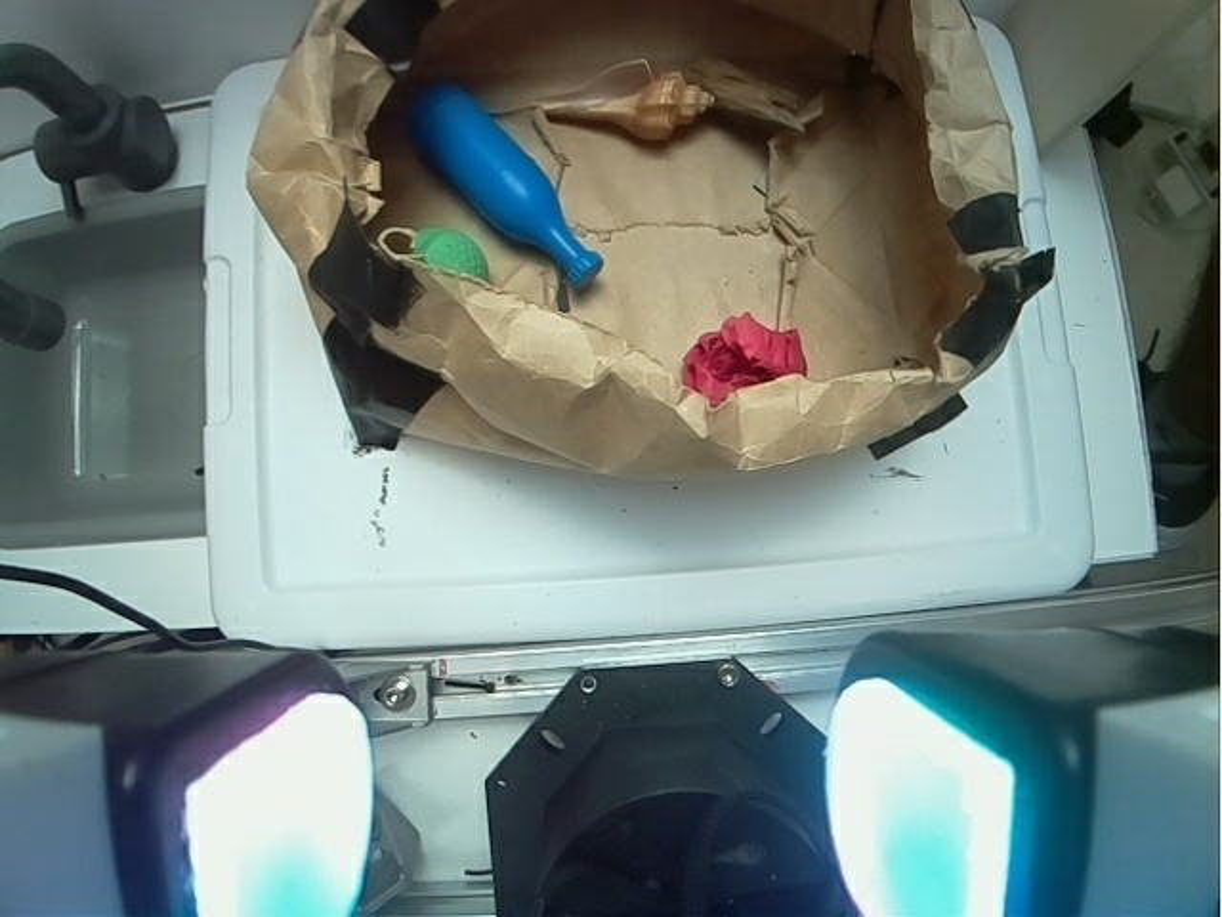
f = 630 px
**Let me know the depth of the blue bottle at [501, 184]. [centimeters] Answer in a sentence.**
Seen from the camera, the blue bottle at [501, 184] lies at a depth of 27.4 centimeters.

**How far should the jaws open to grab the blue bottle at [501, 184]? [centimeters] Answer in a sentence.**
The real-world width of the blue bottle at [501, 184] is close to 3.5 centimeters.

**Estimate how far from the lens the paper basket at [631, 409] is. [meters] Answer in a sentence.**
Measured from the camera, the paper basket at [631, 409] is 0.184 meters away.

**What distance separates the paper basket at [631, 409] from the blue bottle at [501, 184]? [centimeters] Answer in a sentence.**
The distance separating the paper basket at [631, 409] and the blue bottle at [501, 184] is roughly 14.9 centimeters.

